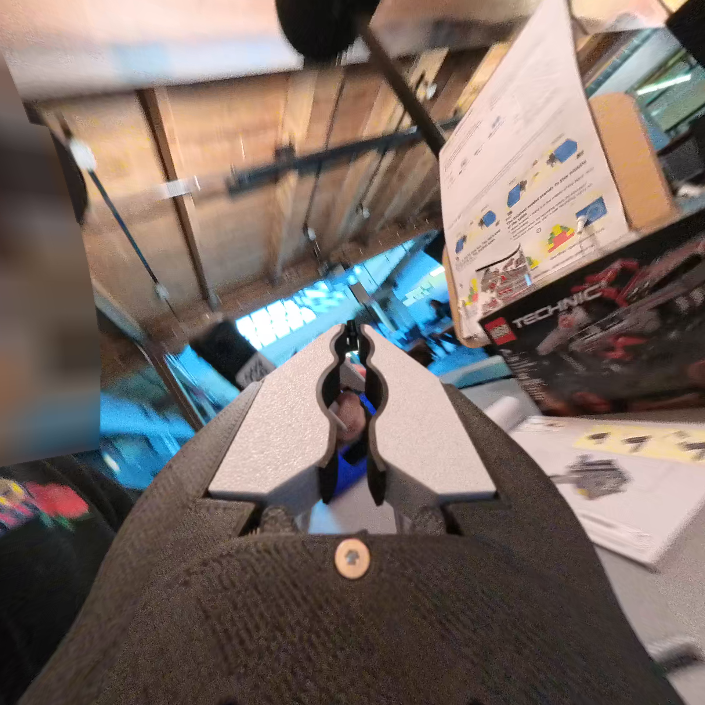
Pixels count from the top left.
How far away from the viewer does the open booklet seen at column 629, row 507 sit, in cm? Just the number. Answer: 19.0
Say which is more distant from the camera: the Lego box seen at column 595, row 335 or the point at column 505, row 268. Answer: point at column 505, row 268
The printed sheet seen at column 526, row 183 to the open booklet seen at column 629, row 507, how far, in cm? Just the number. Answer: 42.6
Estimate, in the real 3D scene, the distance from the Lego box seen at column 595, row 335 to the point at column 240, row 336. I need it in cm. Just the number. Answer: 33.2
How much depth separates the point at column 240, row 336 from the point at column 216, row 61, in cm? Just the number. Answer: 129.7
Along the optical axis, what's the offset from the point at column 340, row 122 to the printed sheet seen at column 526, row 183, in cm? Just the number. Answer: -307.8
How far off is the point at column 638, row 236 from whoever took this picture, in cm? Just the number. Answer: 21.7
